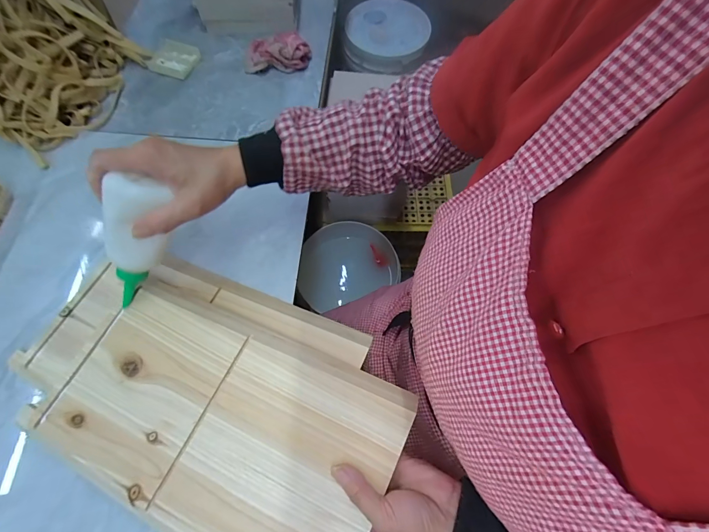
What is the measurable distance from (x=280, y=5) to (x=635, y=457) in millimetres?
771

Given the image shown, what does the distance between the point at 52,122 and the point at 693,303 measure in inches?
29.39

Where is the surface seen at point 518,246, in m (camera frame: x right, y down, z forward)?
(0.095, -0.011, 0.189)

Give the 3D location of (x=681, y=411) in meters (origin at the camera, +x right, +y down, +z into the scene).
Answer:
(0.130, 0.058, 0.130)

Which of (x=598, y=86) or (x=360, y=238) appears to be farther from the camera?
(x=360, y=238)

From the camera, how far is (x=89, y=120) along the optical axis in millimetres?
534

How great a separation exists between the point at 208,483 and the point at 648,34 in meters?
0.458

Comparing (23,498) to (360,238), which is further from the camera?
(360,238)

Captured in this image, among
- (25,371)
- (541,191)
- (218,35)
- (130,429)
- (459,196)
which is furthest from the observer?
(218,35)

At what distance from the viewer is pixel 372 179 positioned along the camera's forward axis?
37.2 centimetres

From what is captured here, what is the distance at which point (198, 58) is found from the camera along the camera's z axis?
0.603 meters

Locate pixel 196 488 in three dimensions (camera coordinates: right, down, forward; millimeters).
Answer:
(-156, 219, 323)

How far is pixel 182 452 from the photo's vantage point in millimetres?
331

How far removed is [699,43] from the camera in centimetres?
13.7

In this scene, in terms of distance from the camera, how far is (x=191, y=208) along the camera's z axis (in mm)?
318

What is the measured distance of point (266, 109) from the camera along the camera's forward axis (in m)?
0.560

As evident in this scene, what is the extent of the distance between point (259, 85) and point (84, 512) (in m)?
0.635

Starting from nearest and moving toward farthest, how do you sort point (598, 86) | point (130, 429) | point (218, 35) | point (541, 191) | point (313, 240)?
1. point (598, 86)
2. point (541, 191)
3. point (130, 429)
4. point (218, 35)
5. point (313, 240)

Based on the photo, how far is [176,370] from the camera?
1.173 feet

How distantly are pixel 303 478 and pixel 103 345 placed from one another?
0.862ft

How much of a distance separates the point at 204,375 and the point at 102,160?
0.233m

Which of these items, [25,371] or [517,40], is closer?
[517,40]

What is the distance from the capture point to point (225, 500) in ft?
1.051
